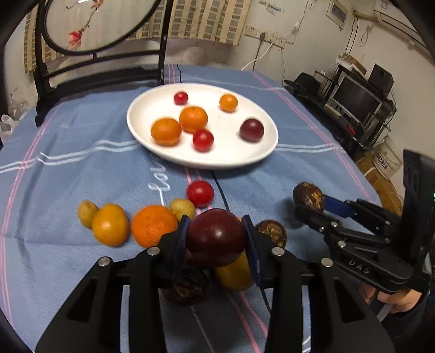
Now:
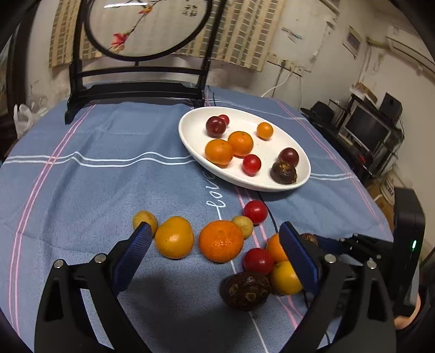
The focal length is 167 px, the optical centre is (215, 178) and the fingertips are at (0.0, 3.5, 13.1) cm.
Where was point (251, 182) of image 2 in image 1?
[199, 160]
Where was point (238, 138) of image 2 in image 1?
[188, 114]
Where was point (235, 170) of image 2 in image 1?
[182, 149]
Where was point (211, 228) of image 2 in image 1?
[140, 215]
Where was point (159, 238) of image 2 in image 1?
[93, 226]
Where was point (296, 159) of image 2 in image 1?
[260, 130]
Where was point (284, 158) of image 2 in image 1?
[245, 130]
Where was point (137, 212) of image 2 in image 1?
[81, 203]
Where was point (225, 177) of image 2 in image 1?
[168, 158]
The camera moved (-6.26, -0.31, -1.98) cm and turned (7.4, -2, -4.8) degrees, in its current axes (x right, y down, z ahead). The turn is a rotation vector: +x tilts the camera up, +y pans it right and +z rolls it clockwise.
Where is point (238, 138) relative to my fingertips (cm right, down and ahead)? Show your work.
Same point in image 1: (188, 114)
Lens distortion: small
Without the rotation = (188, 114) rotated by (-7.4, 2, 4.8) degrees = (199, 136)
Parallax in x = 199 - 238 = -39 px
Pixels from centre = 199 - 215 = -16 px
Depth = (focal length × move right - pixels from centre × move ahead) / parallax = (167 × (-6.26) - (-16) × (-1.98)) / (-39) = (-1045.42 - 31.68) / (-39) = -1077.1 / (-39) = 27.6 cm
Right of the camera ≈ 3.9 cm
Down from the camera ≈ -6.8 cm
Offset = (right, down, depth) - fingertips = (3.9, -6.8, 27.6) - (0.0, 3.5, 13.1) = (3.9, -10.3, 14.5) cm
Between the fingers? no
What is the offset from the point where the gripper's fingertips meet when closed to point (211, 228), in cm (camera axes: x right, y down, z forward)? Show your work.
Same point in image 1: (140, 215)
Lens distortion: too large to triangulate
Depth ≈ 15.5 cm
Right of the camera ≈ -0.3 cm
Down from the camera ≈ 4.8 cm
Offset = (right, down, depth) - fingertips = (-0.3, 4.8, 15.5) - (0.0, 3.5, 13.1) = (-0.3, 1.3, 2.4) cm
Between the fingers? no
